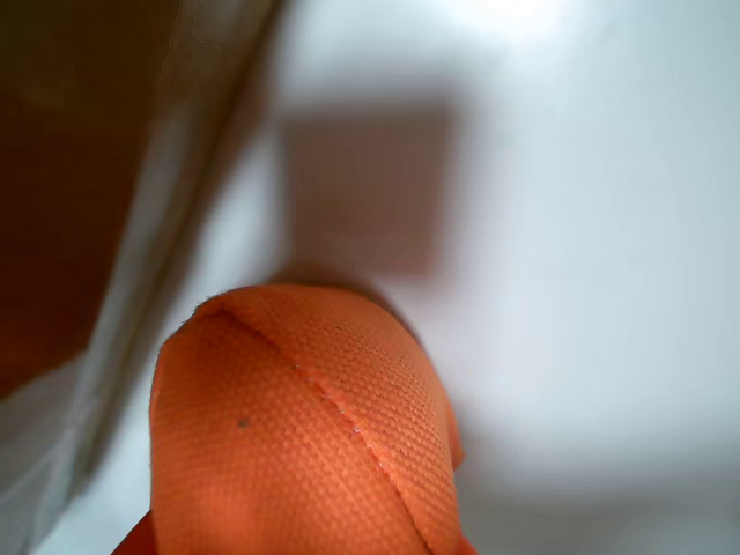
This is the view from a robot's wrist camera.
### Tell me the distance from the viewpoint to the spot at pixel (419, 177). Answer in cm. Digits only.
9.6

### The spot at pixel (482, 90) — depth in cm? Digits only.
8.7

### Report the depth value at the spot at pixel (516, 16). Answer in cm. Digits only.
8.1

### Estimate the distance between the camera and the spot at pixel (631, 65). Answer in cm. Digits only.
8.3

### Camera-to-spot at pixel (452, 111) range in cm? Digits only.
8.9

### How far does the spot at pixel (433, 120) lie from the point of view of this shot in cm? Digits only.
9.0

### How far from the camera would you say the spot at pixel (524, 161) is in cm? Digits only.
9.3

